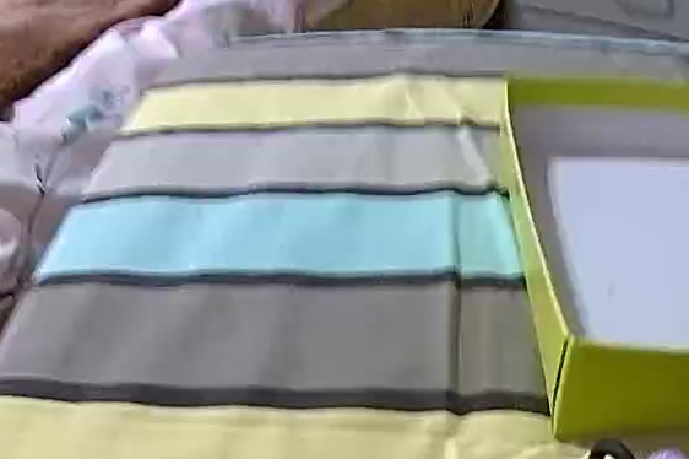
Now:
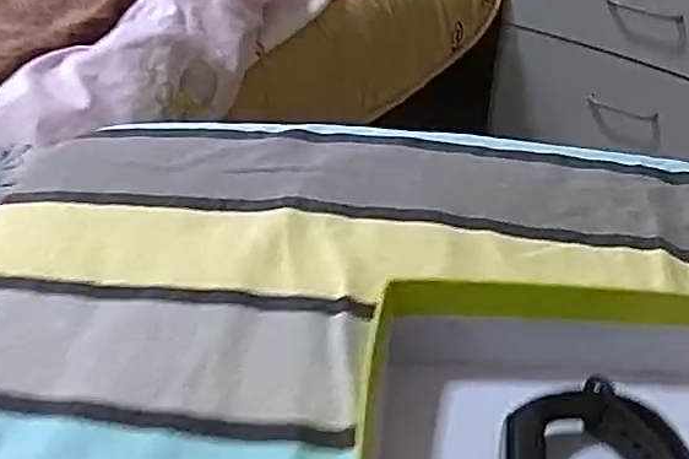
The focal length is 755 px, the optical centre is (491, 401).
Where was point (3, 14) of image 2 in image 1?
[66, 3]
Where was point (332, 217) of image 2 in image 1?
[439, 78]
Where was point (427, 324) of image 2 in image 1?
[537, 113]
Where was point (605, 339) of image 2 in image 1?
[663, 125]
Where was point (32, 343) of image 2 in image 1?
[214, 160]
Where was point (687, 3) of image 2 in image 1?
out of view
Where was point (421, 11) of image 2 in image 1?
out of view
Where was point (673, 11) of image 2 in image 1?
out of view
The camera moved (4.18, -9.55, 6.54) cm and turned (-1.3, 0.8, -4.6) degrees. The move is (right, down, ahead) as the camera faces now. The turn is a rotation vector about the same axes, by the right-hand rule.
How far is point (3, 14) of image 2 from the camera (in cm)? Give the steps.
In image 1: (66, 3)
Lens distortion: too large to triangulate
Estimated depth ≈ 51.2 cm
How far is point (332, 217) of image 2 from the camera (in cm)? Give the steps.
In image 1: (439, 78)
Lens distortion: too large to triangulate
Estimated depth ≈ 26.8 cm
